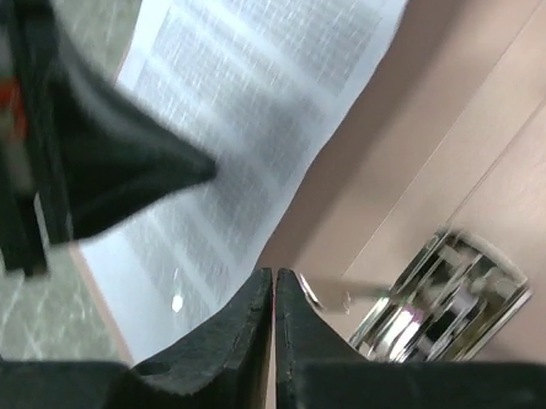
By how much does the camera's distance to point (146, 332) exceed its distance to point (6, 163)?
Roughly 13.1 cm
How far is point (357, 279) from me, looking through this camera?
Roughly 19.2 cm
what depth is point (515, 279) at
Roughly 15.1 cm
